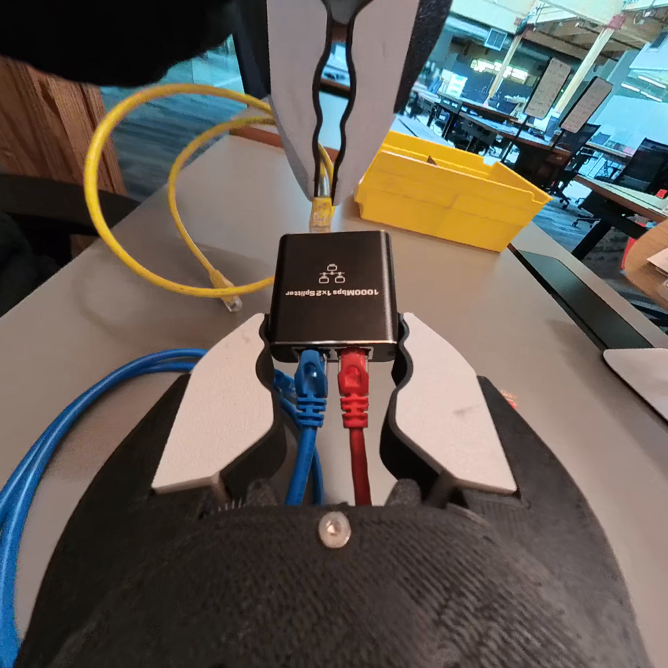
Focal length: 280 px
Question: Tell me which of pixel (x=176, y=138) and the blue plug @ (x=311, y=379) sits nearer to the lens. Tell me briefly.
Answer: The blue plug @ (x=311, y=379) is closest.

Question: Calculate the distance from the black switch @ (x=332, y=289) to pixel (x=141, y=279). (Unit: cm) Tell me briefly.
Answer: Approximately 22.1 cm.

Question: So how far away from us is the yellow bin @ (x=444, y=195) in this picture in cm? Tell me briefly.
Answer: Approximately 42.6 cm.

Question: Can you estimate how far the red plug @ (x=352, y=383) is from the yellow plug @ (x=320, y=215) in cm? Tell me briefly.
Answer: Close to 10.5 cm.

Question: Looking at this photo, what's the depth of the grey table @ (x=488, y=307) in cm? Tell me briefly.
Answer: Close to 36.1 cm.

